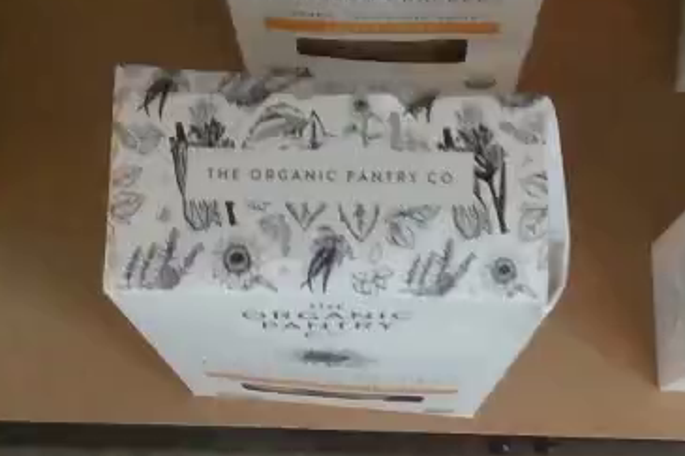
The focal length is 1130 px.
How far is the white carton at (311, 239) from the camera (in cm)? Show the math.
True size ≈ 12.3 cm
Edges: (110, 223), (565, 261)
Size in pixels = √((565 − 110)² + (261 − 223)²) = 457 px
Depth = focal length × true size ÷ size in pixels = 1130 × 12.3 ÷ 457 = 30.4 cm
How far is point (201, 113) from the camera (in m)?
0.306
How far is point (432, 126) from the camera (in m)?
0.303
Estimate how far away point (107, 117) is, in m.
0.500
